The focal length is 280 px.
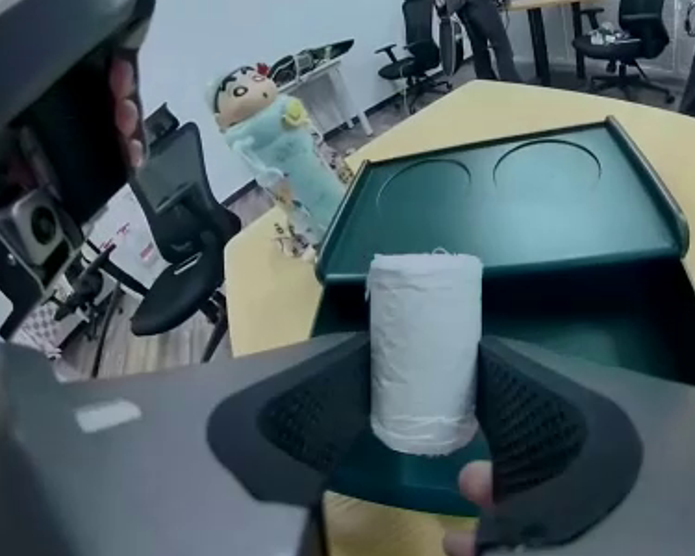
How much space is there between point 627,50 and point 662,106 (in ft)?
1.555

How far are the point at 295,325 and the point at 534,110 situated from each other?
0.428 meters

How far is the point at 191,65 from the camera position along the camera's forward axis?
1.811 metres

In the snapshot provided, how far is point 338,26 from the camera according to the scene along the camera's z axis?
1.897 m

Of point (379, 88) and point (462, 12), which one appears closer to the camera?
point (462, 12)

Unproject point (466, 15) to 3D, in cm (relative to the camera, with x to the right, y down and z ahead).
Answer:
(65.4, -160.1, 113.0)

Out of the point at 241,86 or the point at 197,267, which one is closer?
the point at 241,86

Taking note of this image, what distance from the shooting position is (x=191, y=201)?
1.017 m

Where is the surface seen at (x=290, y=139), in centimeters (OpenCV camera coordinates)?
(-5.5, -11.6, 23.1)

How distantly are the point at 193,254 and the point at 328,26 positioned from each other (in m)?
2.177

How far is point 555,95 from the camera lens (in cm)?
29.2

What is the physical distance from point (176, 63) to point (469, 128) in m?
2.554

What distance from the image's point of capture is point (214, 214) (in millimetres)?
1180

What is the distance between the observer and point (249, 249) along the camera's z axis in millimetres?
405

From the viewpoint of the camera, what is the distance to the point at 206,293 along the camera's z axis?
1038 mm

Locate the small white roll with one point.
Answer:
(425, 351)

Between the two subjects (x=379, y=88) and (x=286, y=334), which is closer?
(x=286, y=334)

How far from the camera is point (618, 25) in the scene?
0.839m
